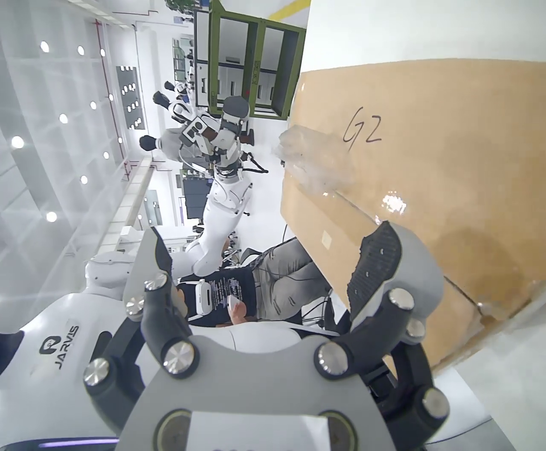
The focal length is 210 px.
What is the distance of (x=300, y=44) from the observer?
1469mm

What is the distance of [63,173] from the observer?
4.031 meters

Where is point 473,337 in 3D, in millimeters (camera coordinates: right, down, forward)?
(129, 73, 113)

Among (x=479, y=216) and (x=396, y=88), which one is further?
(x=396, y=88)

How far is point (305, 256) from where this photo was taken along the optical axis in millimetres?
1050

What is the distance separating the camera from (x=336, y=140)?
212 millimetres

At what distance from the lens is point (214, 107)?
172.7 centimetres

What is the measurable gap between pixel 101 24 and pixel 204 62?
21.379ft

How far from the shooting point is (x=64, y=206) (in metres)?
4.028

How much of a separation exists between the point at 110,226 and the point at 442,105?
6.482 metres

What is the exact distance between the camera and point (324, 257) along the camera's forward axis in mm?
268

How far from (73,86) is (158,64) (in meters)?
2.117

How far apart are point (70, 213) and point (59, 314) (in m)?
5.379

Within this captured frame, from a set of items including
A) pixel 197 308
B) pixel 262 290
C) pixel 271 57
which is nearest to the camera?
pixel 197 308

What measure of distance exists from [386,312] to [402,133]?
136 millimetres

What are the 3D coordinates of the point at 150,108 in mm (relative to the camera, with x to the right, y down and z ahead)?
(-3273, -3147, 5634)

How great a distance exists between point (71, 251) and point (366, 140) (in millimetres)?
5733

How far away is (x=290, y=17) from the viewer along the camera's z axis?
6.114 ft

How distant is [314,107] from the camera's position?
0.809 ft

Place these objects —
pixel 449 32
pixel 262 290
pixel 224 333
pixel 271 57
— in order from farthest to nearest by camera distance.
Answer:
pixel 271 57 → pixel 262 290 → pixel 224 333 → pixel 449 32

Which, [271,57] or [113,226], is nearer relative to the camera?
[271,57]

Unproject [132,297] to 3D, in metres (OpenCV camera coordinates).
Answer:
(-0.054, 0.031, 0.080)

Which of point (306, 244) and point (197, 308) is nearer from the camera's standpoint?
point (306, 244)
